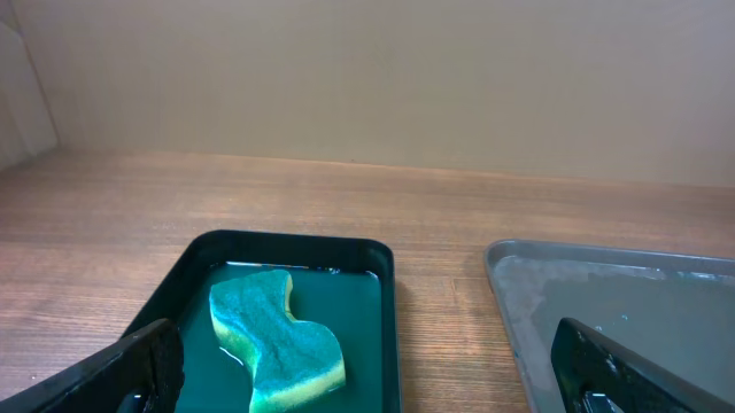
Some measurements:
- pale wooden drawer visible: no
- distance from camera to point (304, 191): 52.1 cm
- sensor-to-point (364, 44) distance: 51.9 cm
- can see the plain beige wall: yes
